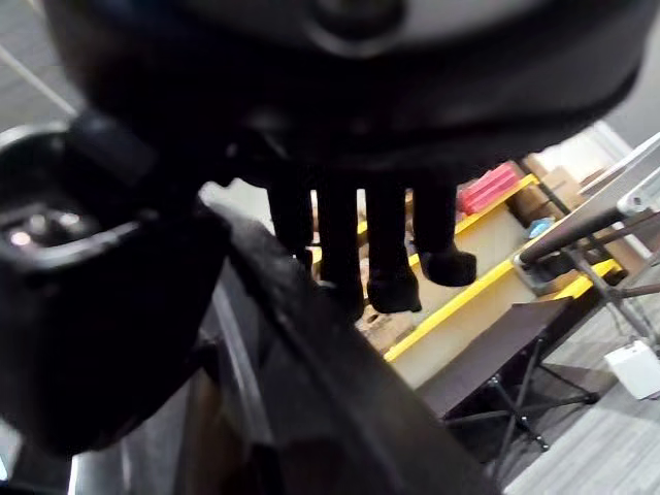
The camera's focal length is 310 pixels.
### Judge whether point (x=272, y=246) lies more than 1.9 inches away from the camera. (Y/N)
Y

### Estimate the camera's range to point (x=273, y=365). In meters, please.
0.064

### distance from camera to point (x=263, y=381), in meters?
0.065

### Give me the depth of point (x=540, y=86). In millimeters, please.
50

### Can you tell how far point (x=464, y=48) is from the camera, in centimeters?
4.5

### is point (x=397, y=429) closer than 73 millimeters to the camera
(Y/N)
Y

